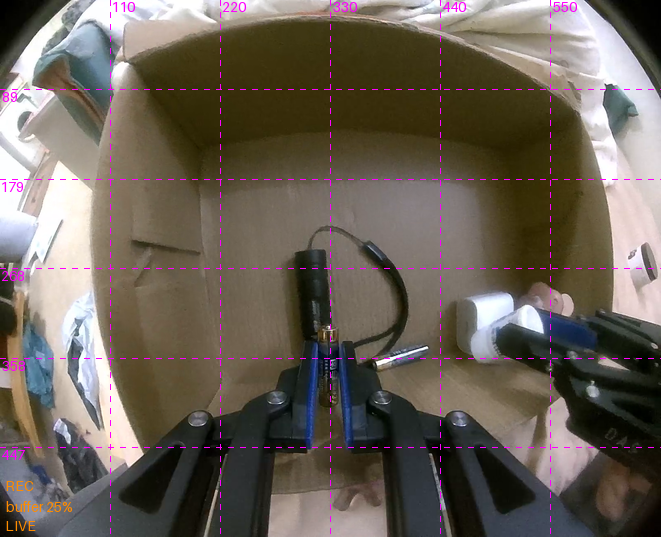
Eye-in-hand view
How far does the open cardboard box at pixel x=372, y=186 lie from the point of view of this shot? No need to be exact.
170 mm
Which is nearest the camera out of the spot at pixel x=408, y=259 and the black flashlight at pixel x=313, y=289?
the black flashlight at pixel x=313, y=289
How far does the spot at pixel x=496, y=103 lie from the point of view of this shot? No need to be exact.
112 mm
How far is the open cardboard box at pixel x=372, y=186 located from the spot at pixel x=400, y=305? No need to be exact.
86 mm
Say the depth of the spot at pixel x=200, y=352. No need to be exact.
137 mm
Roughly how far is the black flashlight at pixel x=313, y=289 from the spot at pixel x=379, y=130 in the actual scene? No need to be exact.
128 mm
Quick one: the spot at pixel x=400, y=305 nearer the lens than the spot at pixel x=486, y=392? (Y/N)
N
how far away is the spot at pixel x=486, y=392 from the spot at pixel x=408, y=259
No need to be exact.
105 mm
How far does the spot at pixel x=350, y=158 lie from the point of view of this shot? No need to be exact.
167 mm
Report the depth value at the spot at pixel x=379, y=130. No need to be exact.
165 mm
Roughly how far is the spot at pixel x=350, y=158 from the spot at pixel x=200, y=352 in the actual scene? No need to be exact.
164 mm
